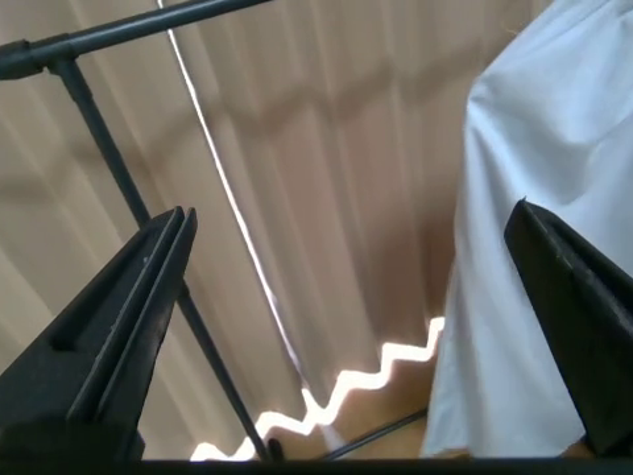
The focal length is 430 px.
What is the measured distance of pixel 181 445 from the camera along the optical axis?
1065 millimetres

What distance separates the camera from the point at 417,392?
1.211 m

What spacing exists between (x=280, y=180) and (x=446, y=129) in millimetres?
356

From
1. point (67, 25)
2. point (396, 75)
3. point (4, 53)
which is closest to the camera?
point (4, 53)

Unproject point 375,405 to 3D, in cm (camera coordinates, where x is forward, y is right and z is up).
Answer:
(120.6, 16.3, -46.9)

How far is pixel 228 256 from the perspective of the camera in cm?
82.7

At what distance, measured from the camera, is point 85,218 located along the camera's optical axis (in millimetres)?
702

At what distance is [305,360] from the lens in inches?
41.72

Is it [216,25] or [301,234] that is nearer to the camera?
[216,25]

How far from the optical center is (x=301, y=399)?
1127mm

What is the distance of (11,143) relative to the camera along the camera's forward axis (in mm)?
619

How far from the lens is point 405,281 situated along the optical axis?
1047 millimetres

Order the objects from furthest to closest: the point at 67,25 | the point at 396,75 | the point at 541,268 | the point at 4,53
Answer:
1. the point at 396,75
2. the point at 67,25
3. the point at 4,53
4. the point at 541,268

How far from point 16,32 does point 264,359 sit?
29.78 inches

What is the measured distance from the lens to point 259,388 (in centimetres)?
105.4

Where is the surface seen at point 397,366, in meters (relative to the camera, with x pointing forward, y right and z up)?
(1.263, 0.236, -0.375)

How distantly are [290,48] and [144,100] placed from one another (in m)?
0.241

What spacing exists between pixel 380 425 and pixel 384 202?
0.633 m

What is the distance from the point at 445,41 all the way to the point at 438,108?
0.400 ft

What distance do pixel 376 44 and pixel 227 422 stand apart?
3.012 feet

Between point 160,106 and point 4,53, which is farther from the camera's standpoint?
point 160,106

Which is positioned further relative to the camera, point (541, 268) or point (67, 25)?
point (67, 25)

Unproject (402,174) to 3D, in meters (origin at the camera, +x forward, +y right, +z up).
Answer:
(0.886, 0.176, 0.129)
